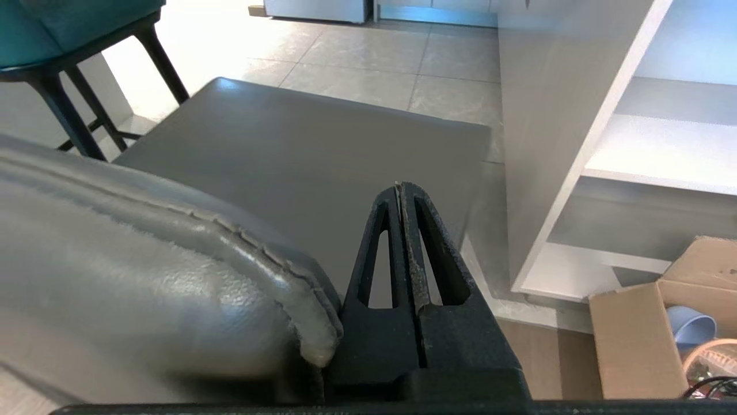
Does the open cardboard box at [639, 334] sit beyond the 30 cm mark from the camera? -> yes
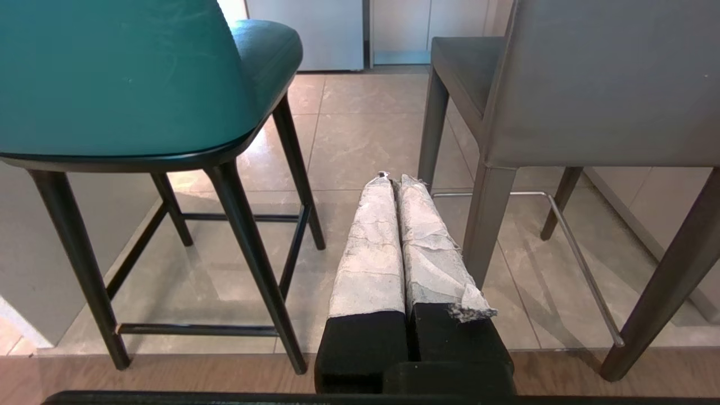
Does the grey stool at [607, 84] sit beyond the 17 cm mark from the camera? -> yes
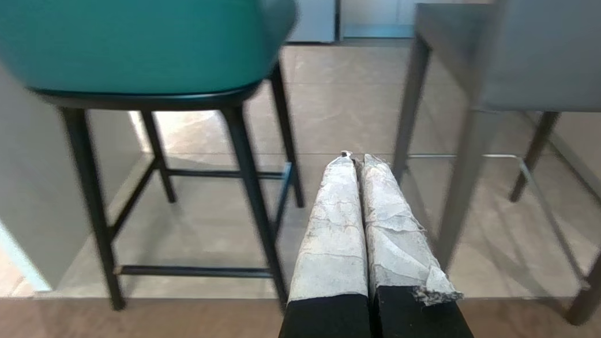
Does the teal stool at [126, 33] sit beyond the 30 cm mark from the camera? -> yes
